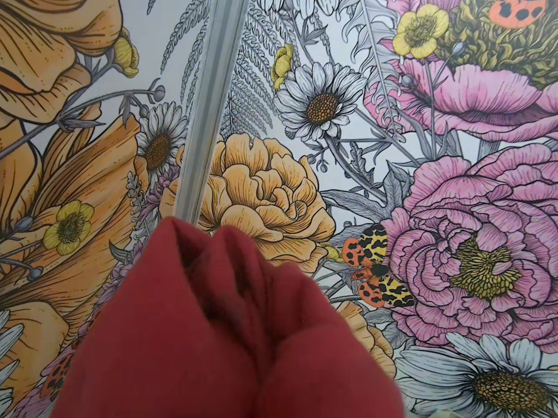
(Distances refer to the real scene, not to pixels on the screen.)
Distance from pixel (58, 214) to pixel (166, 4)? A rough figure will do.
About 239 mm, straight-line.
What depth would a depth sensor at the camera report for pixel (58, 214)? A rough figure will do.
Depth: 284 mm.
Depth to pixel (447, 126), please. A rough figure will do.
It's roughly 384 mm from the lens.
I'd like to know how much farther pixel (484, 164) is than pixel (468, 19) from where the camera is. A rough figure will do.
Around 59 mm, I think.
Give me the depth of pixel (166, 4). A rough figure will do.
It's 289 mm away.
